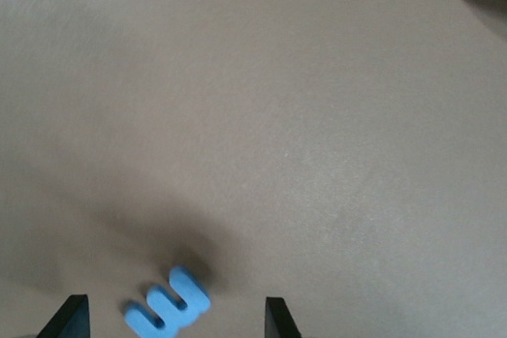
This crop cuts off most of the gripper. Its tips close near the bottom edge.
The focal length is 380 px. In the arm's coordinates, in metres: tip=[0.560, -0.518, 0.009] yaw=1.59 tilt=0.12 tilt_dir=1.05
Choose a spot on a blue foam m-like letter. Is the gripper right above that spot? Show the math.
Blue foam m-like letter: at (175, 314)
Where the gripper would land: (175, 314)
Error right in the picture ≈ 0.001 m
Error up in the picture ≈ -0.001 m
Picture right, in the arm's axes = (cos(yaw), sin(yaw)) = (cos(1.59), sin(1.59)) = (-0.019, 1.000)
Picture up, in the arm's axes = (-sin(yaw), cos(yaw)) = (-1.000, -0.019)
Move = error right × picture right + error up × picture up = 0.001 × (-0.019, 1.000) + (-0.001) × (-1.000, -0.019) = (0.001, 0.001) m
Target = tip + move = (0.560, -0.518) + (0.001, 0.001) = (0.561, -0.517) m
Distance to move = √(0.001² + 0.001²) = 0.001 m
Lined up (within 0.02 m)? 0.001 < 0.02, so yes
